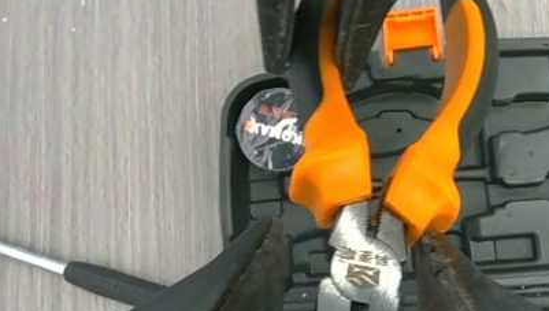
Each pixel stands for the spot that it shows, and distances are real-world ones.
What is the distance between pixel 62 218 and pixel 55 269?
0.037 meters

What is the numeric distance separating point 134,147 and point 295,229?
0.132 metres

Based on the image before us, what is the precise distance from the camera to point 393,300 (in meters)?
0.123

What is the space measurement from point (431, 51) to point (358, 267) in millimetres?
258

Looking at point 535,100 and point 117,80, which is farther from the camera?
point 117,80

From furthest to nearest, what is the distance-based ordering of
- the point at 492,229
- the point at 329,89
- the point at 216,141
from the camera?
1. the point at 216,141
2. the point at 492,229
3. the point at 329,89

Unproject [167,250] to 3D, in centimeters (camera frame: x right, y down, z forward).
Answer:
(-7.1, 6.5, 42.0)

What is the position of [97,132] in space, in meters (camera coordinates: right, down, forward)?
(-0.124, -0.017, 0.446)

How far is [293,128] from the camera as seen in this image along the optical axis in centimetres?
37.5

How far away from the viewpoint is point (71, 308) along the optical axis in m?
0.433

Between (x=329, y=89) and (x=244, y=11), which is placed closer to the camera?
(x=329, y=89)

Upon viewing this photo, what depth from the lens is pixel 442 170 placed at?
0.136m

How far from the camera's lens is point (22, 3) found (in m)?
0.477

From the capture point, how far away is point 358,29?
140 mm

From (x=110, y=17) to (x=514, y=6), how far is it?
289mm

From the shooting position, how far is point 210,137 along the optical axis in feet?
1.386

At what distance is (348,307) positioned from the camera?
0.398 ft

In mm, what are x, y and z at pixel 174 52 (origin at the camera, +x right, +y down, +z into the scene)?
(-69, -73, 438)

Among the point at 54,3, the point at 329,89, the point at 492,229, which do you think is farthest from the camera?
the point at 54,3

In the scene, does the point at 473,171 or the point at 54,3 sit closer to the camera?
the point at 473,171

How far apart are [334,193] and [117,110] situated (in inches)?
13.28

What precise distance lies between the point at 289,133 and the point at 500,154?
0.131 meters

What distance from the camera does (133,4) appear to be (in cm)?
45.2
